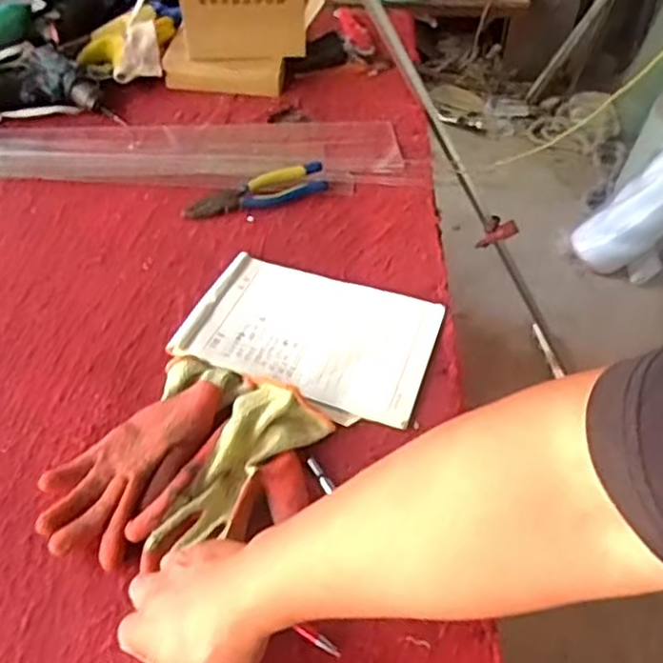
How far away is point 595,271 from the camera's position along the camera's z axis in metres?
2.127

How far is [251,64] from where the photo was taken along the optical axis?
111.5 centimetres

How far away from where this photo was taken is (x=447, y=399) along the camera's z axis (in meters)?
0.710

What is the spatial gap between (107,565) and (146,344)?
26.1cm

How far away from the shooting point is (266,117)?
3.591 feet

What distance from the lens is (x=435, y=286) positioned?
83.0 centimetres

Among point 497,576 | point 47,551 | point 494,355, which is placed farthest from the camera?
point 494,355

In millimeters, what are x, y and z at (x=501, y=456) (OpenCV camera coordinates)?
(76, 56, 310)

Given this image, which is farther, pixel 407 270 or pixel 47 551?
pixel 407 270

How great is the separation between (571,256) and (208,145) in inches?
59.33

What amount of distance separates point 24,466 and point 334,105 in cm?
72.9

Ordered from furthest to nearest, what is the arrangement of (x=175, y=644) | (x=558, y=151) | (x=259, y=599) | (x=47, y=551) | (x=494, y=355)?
(x=558, y=151)
(x=494, y=355)
(x=47, y=551)
(x=175, y=644)
(x=259, y=599)

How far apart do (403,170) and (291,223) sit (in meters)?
0.193

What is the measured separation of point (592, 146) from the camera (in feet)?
8.704

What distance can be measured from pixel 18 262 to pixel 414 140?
1.895ft

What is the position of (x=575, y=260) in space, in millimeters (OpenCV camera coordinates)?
(767, -223, 2169)

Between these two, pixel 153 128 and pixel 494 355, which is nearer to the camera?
pixel 153 128

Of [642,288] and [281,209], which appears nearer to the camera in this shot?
[281,209]

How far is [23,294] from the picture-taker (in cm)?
83.2

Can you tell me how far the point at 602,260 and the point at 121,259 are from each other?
5.541ft

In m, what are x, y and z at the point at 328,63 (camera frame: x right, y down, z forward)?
(-0.006, -0.456, 1.175)

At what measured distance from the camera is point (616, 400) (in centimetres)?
27.9

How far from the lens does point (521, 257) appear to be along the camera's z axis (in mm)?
2231
